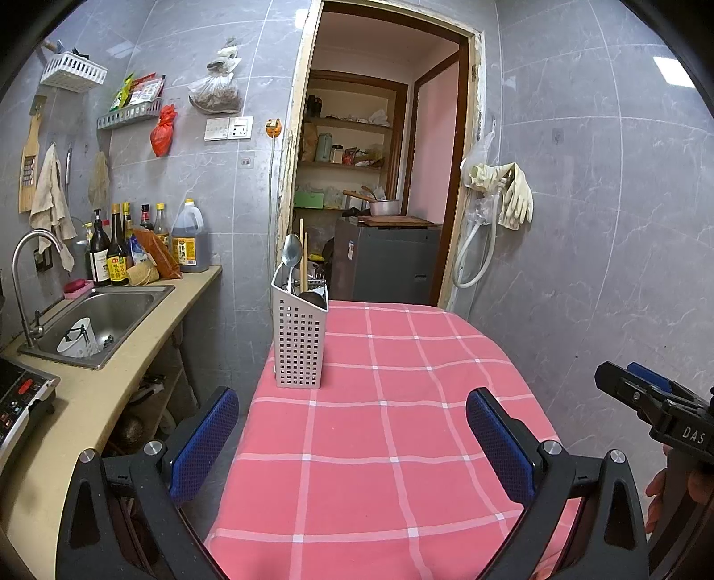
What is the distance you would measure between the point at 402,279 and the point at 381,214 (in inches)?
18.31

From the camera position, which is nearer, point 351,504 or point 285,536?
point 285,536

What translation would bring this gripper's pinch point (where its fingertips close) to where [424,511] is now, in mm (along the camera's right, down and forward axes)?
(72, 168, 87)

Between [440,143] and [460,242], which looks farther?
[440,143]

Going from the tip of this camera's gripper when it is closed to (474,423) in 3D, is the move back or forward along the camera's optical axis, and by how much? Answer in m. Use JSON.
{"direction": "back", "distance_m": 0.031}

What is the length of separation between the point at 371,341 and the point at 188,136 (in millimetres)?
923

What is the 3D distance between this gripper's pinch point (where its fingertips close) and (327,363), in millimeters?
361

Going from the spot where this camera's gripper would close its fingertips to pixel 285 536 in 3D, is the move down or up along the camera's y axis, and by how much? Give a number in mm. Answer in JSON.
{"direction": "down", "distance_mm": 171}

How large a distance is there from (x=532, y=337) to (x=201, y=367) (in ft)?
4.373

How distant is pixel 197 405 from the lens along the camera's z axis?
3.546 feet

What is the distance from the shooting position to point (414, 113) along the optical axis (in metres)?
1.716

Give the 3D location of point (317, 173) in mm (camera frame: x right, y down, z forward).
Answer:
(-294, -1132, 2047)

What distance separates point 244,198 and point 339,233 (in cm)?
89.7

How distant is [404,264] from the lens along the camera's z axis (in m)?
1.474

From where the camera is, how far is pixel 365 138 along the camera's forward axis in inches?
78.69

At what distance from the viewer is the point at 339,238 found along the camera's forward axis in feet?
5.531

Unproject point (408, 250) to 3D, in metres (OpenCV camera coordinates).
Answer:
(0.301, -0.328, 1.445)

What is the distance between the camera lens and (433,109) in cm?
144.6

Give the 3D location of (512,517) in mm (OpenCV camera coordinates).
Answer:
(174, 226, 198)

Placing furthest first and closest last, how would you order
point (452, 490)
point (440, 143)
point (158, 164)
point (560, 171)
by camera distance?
point (440, 143), point (158, 164), point (560, 171), point (452, 490)

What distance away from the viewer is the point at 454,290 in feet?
3.783

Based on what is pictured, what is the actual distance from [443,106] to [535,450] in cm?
190.9

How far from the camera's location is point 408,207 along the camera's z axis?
6.536ft

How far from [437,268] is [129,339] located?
3.953ft

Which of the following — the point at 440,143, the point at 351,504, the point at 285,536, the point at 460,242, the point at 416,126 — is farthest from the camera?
the point at 416,126

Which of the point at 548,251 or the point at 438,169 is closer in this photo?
the point at 548,251

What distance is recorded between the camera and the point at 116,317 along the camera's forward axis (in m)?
0.632
